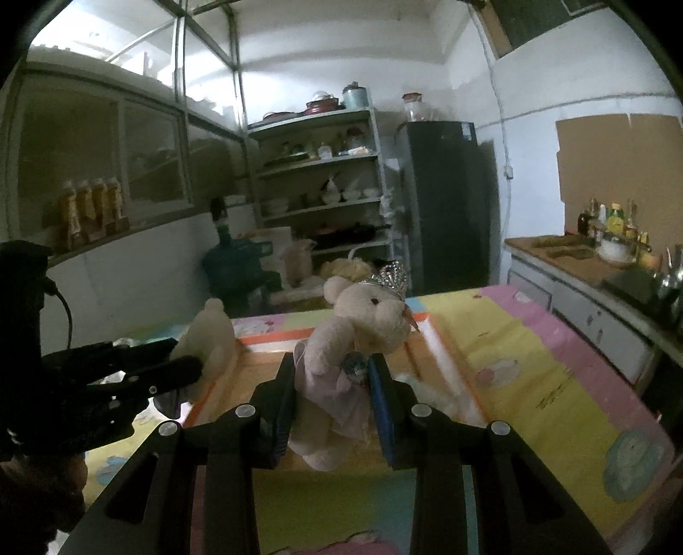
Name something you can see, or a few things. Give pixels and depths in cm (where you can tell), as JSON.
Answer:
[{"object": "tabletop", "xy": [534, 354], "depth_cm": 26.3}, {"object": "crowned pink plush bear", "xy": [354, 329]}]

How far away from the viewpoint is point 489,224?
180.7 centimetres

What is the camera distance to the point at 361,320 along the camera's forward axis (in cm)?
13.0

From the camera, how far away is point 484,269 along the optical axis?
1.96 metres

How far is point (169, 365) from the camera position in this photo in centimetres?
13.5

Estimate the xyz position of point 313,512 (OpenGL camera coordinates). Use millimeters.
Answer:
(-18, -176, -154)

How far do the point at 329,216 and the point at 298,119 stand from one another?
0.87 m

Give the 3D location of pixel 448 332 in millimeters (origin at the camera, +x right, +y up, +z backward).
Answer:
(167, -61, -364)

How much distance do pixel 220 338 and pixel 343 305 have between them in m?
0.09

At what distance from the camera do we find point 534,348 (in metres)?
0.27

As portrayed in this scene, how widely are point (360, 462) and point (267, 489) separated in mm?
86

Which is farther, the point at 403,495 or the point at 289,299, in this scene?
the point at 289,299

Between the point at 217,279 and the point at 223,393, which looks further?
the point at 217,279

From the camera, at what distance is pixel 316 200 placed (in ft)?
6.61

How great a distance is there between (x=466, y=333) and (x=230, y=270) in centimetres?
97.4

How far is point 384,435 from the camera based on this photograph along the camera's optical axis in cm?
7.6

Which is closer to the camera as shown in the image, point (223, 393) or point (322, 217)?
point (223, 393)

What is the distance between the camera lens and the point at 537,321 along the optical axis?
32.4 centimetres
